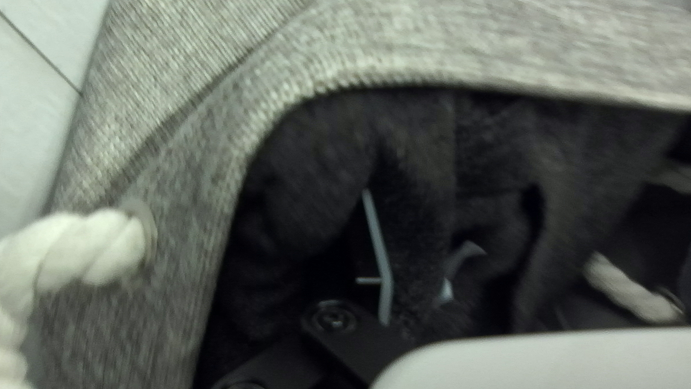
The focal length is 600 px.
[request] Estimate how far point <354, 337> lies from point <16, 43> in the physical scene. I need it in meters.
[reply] Approx. 0.148 m
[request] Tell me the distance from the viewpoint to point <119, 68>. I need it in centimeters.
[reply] Approx. 18.5 cm
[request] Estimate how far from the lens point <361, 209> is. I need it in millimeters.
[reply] Approx. 138 mm
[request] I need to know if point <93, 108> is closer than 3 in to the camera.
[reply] No
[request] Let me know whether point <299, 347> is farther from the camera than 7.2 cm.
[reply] Yes
